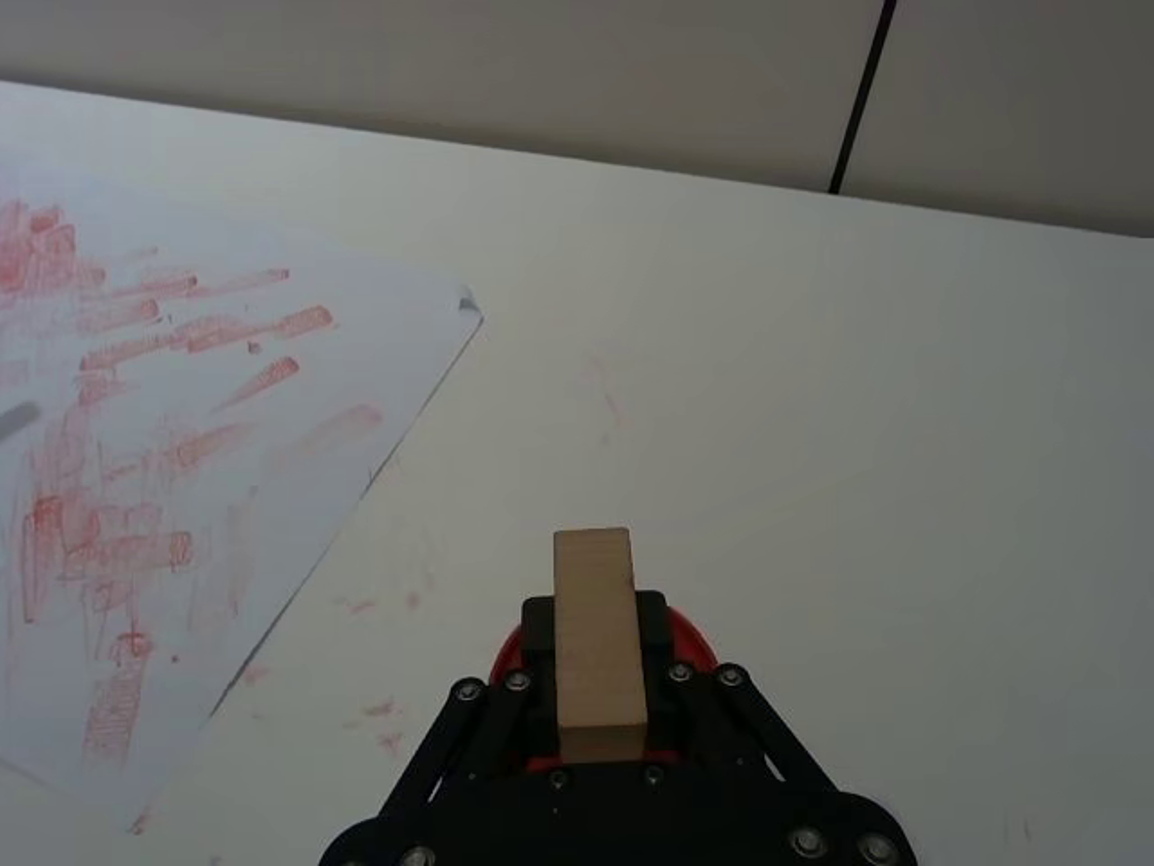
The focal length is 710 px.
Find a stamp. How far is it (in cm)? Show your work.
Position in the image: (595, 623)
Opposite edges: (556, 647), (639, 643)
Size in pixels = √((639 − 556)² + (647 − 643)²) = 83 px
Real size ≈ 1.7 cm
Distance = focal length × real size ÷ size in pixels = 710 × 1.7 ÷ 83 = 14.5 cm
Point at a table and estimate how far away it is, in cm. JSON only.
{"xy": [388, 713], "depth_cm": 19.7}
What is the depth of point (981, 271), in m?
0.286
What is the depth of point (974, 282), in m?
0.284
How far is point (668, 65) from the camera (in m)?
0.302
